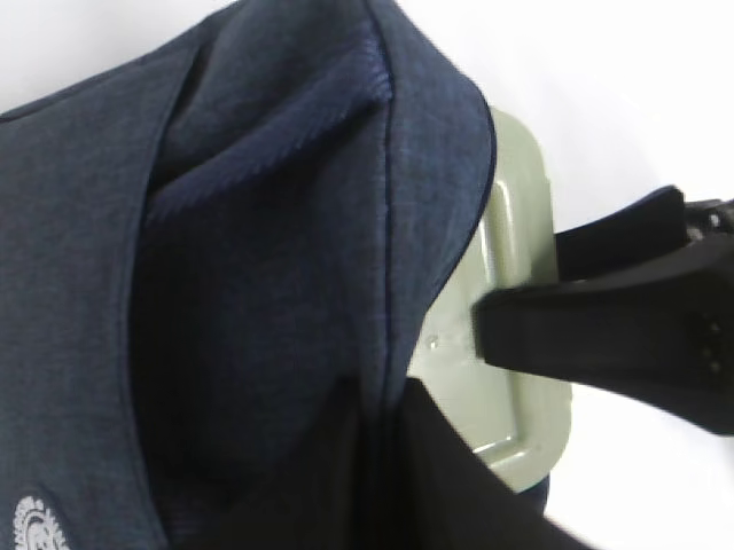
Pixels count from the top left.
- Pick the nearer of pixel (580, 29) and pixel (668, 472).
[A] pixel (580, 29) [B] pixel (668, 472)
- B
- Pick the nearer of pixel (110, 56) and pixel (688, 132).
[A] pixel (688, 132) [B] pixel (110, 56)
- B
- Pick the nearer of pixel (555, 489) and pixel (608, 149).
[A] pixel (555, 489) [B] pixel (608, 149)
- A
